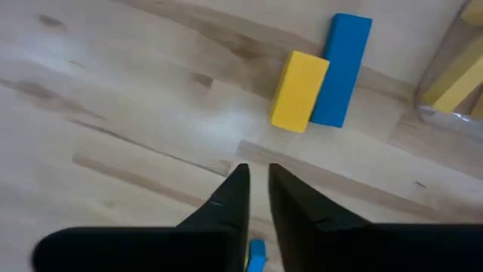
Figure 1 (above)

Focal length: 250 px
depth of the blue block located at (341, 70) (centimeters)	20.1
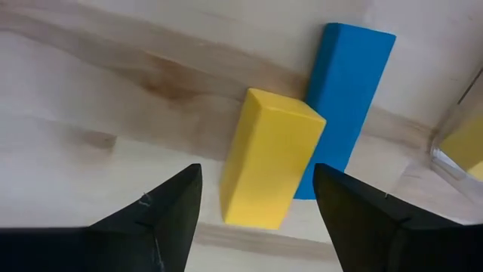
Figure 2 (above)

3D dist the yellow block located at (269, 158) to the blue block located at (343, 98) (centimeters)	4.7
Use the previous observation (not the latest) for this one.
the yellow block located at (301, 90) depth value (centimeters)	19.4
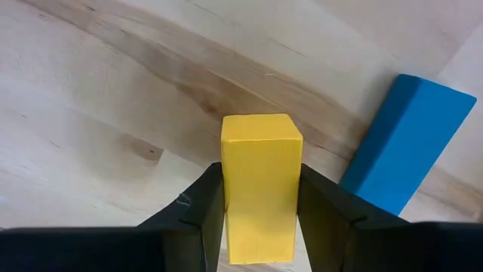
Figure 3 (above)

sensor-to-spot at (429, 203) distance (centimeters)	13.6
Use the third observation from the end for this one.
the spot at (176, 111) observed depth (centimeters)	23.3
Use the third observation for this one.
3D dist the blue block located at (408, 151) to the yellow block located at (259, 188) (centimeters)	6.8
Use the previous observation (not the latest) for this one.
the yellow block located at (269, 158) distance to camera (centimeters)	10.9
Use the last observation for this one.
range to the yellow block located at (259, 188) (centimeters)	9.5
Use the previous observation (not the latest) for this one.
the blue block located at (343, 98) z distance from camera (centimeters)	11.8
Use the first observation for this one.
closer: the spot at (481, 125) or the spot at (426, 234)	spot at (426, 234)
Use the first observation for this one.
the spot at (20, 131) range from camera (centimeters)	24.7
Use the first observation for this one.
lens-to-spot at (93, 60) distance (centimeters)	22.4
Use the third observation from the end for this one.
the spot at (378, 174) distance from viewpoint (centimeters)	23.9
